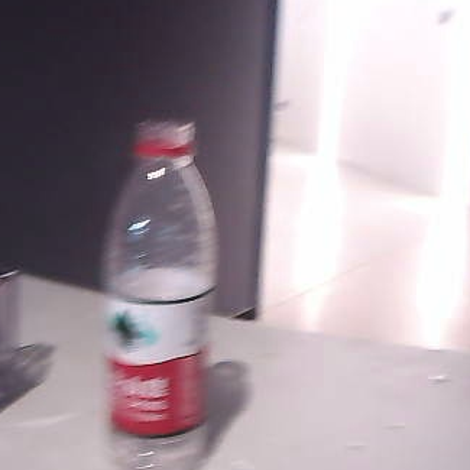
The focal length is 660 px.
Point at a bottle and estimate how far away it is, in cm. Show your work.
Position in the image: (158, 279)
Endpoints: (107, 302), (210, 302)
Size in pixels = 210 - 107 = 103 px
True size ≈ 6.2 cm
Depth = focal length × true size / size in pixels = 660 × 6.2 / 103 = 39.7 cm
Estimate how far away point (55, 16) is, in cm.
162.0
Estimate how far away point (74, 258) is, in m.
1.864
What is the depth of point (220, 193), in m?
2.420
